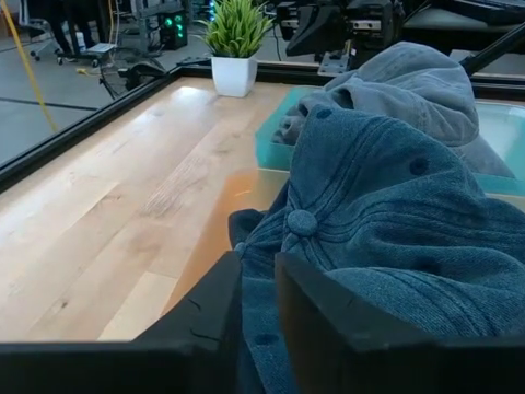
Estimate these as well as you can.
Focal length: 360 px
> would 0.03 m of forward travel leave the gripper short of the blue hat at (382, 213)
yes
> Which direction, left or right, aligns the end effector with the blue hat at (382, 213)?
right
